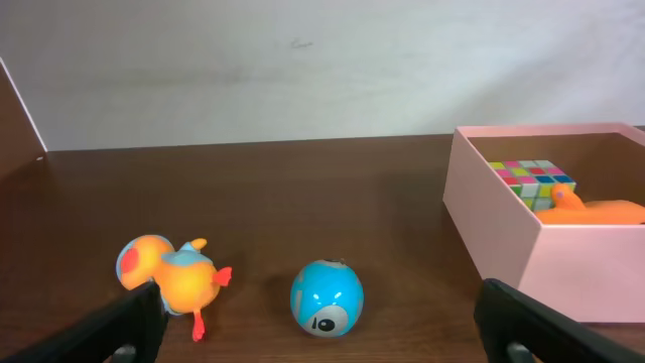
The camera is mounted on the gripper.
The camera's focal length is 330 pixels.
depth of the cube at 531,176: 14.1 inches
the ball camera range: 9.6 inches
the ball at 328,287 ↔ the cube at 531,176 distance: 10.5 inches
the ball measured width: 2.2 inches
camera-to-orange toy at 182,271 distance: 10.8 inches
